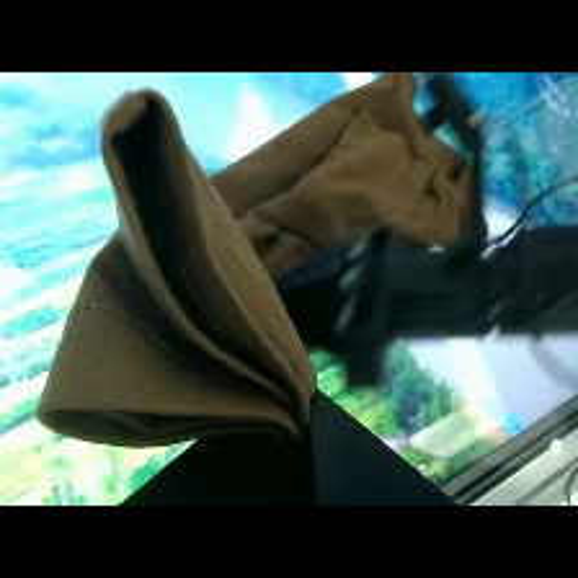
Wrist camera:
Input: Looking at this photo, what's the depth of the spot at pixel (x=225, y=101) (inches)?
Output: Roughly 20.9 in from the viewpoint.
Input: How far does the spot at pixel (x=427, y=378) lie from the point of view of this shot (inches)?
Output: Roughly 22.2 in from the viewpoint.
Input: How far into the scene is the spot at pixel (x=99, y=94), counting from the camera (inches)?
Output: 19.0 in.
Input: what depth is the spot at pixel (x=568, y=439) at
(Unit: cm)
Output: Close to 61.9 cm.
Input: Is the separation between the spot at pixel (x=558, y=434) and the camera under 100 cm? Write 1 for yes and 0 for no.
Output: 1
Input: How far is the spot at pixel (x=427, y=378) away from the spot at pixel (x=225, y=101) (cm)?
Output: approx 30.3 cm
